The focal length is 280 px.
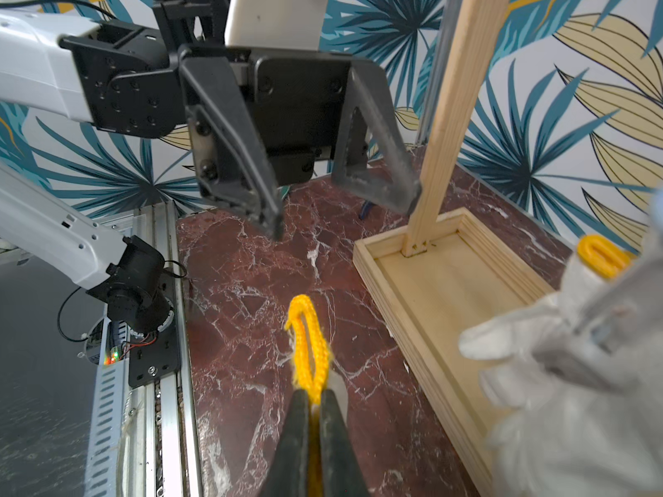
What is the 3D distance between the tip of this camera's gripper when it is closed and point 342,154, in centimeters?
13.1

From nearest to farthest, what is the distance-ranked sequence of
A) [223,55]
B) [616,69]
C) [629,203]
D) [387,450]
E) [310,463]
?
1. [310,463]
2. [223,55]
3. [387,450]
4. [616,69]
5. [629,203]

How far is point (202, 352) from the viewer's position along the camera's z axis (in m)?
0.428

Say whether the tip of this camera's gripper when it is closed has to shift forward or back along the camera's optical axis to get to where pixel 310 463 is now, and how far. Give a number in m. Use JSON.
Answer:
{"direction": "back", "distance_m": 0.024}

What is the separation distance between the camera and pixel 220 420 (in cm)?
37.1

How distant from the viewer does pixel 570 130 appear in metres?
0.548

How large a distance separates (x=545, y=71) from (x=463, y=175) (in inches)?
9.26

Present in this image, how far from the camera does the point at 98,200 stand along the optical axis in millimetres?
589

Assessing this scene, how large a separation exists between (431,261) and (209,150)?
47.6 centimetres

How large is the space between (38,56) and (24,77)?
23mm

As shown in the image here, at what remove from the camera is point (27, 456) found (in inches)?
13.01

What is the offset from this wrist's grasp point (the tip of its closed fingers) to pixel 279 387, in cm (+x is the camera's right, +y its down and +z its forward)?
(-7.0, 13.6, 30.3)

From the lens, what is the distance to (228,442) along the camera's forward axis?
1.164ft

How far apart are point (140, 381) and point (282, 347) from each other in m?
0.208

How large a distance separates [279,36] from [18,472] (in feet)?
1.774

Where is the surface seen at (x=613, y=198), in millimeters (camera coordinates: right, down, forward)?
(489, -82, 525)

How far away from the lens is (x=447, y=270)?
528 millimetres

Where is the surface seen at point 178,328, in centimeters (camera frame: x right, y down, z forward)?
(-25.6, 12.4, 44.8)

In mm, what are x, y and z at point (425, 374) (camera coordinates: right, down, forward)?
(121, 153, 378)

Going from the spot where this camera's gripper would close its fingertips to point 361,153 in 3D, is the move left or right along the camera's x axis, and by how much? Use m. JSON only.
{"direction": "right", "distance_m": 0.024}

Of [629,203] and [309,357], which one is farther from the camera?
[629,203]

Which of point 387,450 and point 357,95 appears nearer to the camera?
point 357,95

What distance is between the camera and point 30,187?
278 mm

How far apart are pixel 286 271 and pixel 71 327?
37.0 cm

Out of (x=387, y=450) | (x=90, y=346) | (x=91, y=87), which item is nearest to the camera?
(x=91, y=87)

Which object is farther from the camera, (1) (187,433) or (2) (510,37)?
(2) (510,37)

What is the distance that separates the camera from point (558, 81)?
0.543 meters
